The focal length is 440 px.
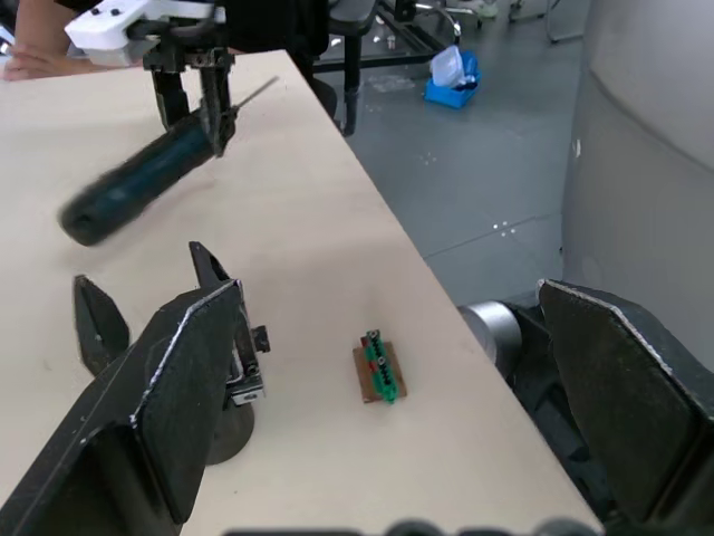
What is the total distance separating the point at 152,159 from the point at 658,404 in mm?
346

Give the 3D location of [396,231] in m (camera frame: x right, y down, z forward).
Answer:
(0.035, -0.030, 0.378)

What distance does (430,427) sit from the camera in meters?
0.261

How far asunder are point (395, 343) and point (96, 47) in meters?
0.254

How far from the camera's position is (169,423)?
2.52 inches

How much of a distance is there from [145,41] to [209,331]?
25.9 centimetres

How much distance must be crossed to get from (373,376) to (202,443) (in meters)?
0.202

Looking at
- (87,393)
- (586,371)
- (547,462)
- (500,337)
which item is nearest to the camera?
(87,393)

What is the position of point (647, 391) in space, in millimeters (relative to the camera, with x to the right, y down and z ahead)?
(45, 19, 66)

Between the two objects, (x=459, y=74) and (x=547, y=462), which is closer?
(x=547, y=462)

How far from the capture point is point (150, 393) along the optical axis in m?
0.060

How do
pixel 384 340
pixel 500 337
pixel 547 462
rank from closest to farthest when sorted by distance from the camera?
1. pixel 547 462
2. pixel 384 340
3. pixel 500 337

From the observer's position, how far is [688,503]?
0.060 meters

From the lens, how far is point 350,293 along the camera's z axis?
32.9 centimetres

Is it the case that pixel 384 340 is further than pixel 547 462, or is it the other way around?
pixel 384 340

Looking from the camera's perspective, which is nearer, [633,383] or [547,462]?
[633,383]

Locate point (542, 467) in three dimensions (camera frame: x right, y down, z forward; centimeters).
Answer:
(10.7, 11.4, 24.7)

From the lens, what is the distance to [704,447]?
0.058m

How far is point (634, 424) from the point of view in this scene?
0.069 metres

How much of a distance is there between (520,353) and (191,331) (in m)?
0.403

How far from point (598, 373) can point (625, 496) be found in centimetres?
2.0

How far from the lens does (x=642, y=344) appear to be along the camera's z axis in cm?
6.8

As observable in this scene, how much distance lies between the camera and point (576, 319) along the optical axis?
83mm
